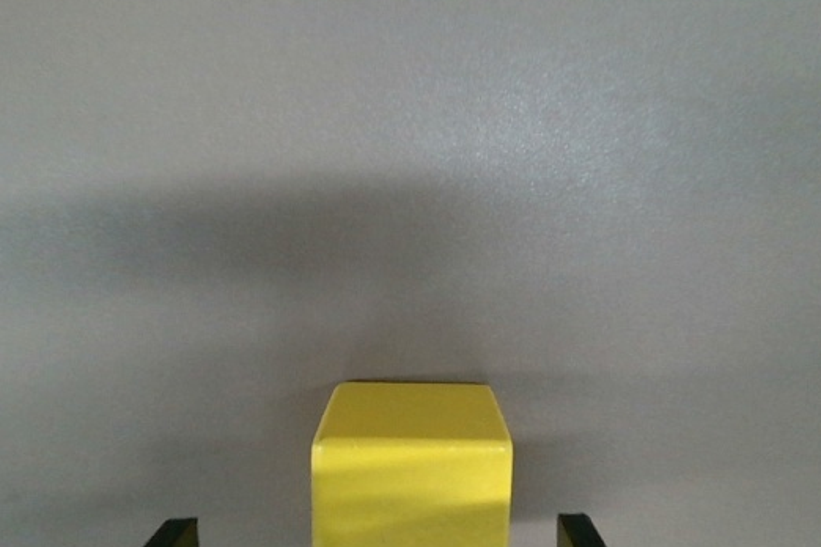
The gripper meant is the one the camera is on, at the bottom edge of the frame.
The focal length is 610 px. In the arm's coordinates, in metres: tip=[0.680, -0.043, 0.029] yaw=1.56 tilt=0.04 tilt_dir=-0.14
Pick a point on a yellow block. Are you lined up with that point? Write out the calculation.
Yellow block: at (412, 500)
Going straight down, the gripper lands at: (379, 527)
Error right in the picture: about 0.009 m
Error up in the picture: about 0.013 m
Picture right, in the arm's axes = (cos(yaw), sin(yaw)) = (cos(1.56), sin(1.56)) = (0.011, 1.000)
Picture up, in the arm's axes = (-sin(yaw), cos(yaw)) = (-1.000, 0.011)
Move = error right * picture right + error up * picture up = 0.009 * (0.011, 1.000) + 0.013 * (-1.000, 0.011) = (-0.013, 0.009) m
New position = tip + move = (0.680, -0.043) + (-0.013, 0.009) = (0.667, -0.034) m
Length of the move = sqrt((-0.013)^2 + 0.009^2) = 0.016 m
Lined up (within 0.02 m)? 0.016 < 0.02, so yes
